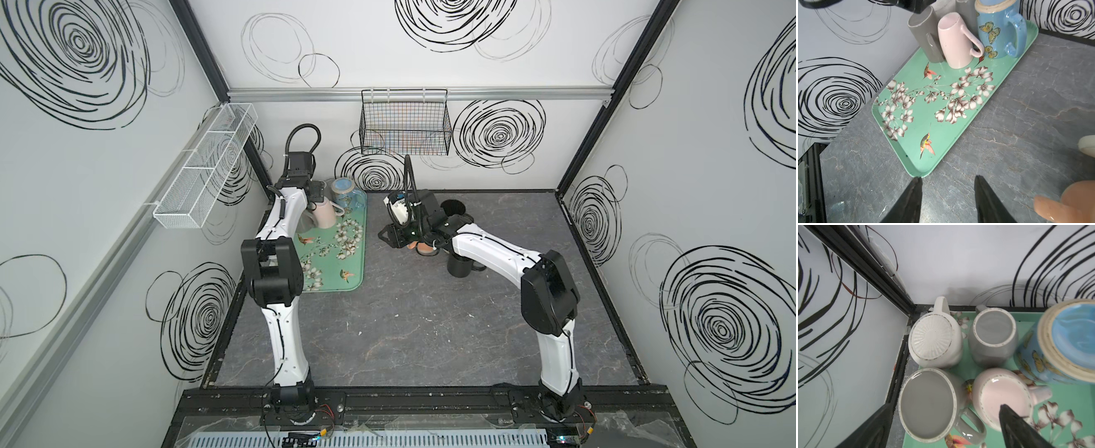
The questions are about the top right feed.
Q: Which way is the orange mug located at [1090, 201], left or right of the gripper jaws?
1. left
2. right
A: 2.
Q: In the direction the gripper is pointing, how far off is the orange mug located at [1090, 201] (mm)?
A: 16 millimeters
